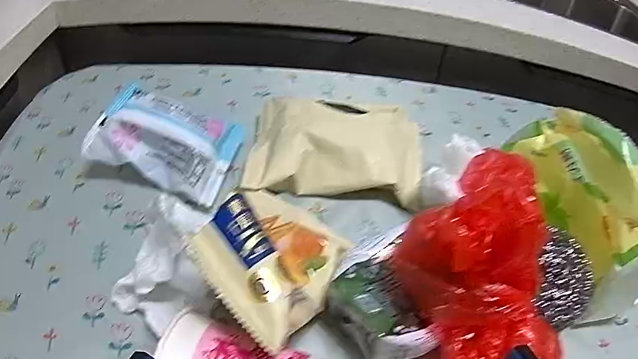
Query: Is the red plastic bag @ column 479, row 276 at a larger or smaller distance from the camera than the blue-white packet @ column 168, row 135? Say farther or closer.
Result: closer
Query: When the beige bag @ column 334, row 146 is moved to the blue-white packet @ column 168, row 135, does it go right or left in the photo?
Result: left
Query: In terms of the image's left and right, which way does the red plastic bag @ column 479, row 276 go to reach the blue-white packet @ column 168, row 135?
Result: left
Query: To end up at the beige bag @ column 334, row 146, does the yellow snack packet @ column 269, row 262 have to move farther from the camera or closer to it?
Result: farther
